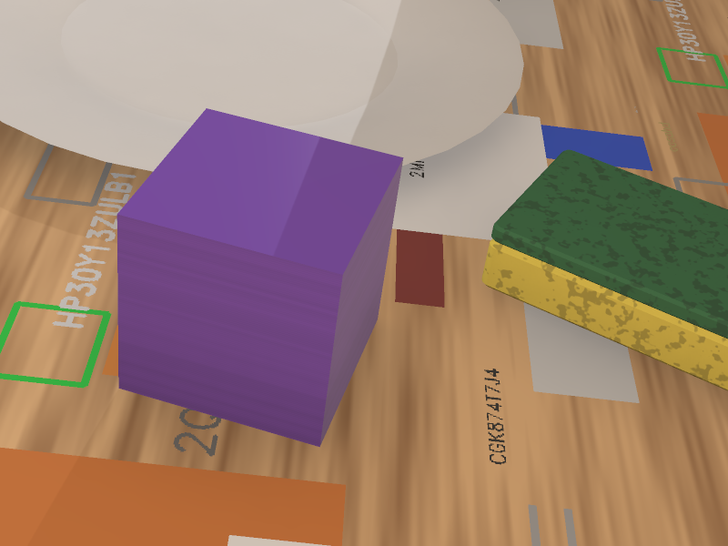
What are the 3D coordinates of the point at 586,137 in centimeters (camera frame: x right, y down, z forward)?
(9.1, -5.5, 49.1)

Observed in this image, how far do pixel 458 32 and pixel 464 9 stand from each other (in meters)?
0.022

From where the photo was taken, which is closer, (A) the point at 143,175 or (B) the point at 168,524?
(B) the point at 168,524

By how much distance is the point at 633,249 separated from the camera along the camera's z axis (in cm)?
38.5

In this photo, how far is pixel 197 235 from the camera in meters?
0.303

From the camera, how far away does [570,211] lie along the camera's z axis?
39.9 cm

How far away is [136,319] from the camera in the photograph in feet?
1.069

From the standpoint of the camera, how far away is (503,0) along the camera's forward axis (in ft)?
1.938

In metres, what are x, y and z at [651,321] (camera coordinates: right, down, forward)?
(0.089, 0.015, 0.373)

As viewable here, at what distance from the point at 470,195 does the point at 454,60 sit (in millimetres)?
88

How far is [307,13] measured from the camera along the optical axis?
1.784ft

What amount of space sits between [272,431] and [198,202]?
0.069 metres

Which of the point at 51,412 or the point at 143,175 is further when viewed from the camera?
the point at 143,175

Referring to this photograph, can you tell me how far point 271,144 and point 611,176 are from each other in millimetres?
137

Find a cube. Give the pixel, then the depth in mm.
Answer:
(254,273), 305 mm

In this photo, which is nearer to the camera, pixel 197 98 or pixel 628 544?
pixel 628 544

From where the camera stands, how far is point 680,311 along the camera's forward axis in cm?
36.6

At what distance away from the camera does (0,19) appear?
0.490 metres
